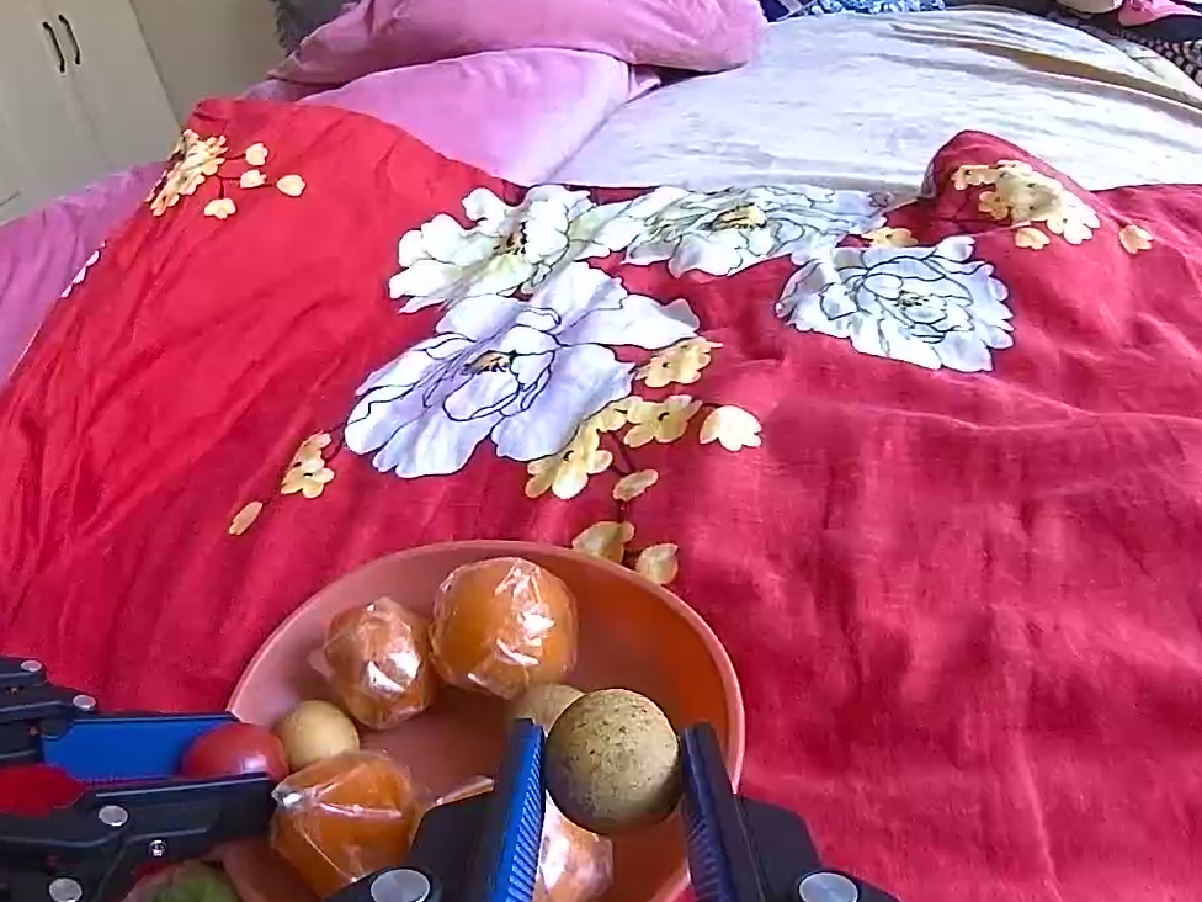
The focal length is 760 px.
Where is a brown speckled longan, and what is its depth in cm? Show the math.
Location: (609, 751)
Opposite edges: (608, 689), (614, 834)
Span in the image = √((614 − 608)² + (834 − 689)²) = 145 px
Real span ≈ 2.3 cm
Depth = focal length × real span / span in the image = 760 × 2.3 / 145 = 12.1 cm
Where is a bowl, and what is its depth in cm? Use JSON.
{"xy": [643, 640], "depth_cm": 20.1}
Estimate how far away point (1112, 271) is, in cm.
28.1
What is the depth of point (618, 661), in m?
0.20
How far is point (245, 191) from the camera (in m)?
0.38
